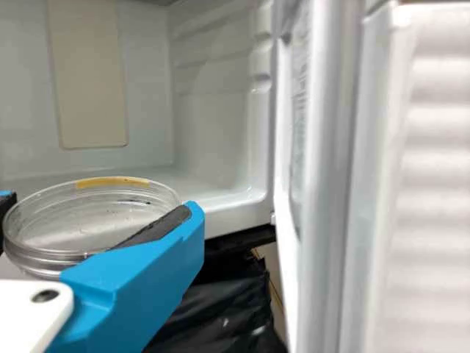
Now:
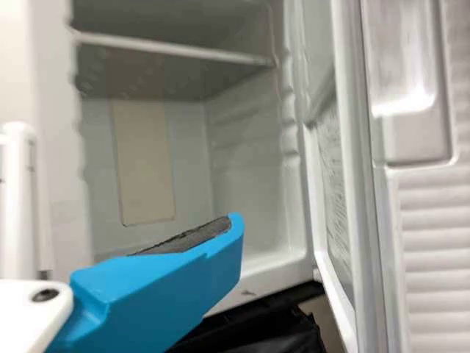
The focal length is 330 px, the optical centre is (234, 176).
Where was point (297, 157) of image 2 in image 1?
[268, 82]
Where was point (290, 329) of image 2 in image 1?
[239, 274]
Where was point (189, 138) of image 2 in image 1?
[147, 52]
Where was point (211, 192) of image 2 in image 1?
[172, 119]
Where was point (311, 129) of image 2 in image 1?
[286, 44]
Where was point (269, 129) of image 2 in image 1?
[240, 44]
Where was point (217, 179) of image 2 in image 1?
[179, 105]
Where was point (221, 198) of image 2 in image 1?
[182, 127]
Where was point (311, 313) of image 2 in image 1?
[262, 258]
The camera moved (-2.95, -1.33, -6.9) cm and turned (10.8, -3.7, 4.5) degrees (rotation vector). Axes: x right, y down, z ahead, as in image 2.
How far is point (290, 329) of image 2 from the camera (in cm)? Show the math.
Match in image 1: (239, 274)
Lens distortion: small
Without the rotation = (239, 274) rotated by (-10.8, 3.7, -4.5) degrees = (273, 345)
Shift in x = 273 - 290 = -17 px
Pixels from centre = 273 - 234 = 39 px
Depth = (focal length * move right - pixels from centre * move ahead) / shift = (330 * (-2.95) - 39 * (-6.9)) / (-17) = (-973.5 - (-269.1)) / (-17) = -704.4 / (-17) = 41.4 cm
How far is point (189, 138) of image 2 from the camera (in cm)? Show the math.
Match in image 1: (147, 52)
Lens distortion: small
Without the rotation = (147, 52) rotated by (-10.8, 3.7, -4.5) degrees = (167, 126)
Shift in x = 167 - 189 = -22 px
Pixels from centre = 167 - 234 = -67 px
Depth = (focal length * move right - pixels from centre * move ahead) / shift = (330 * (-2.95) - (-67) * (-6.9)) / (-22) = (-973.5 - 462.3) / (-22) = -1435.8 / (-22) = 65.3 cm
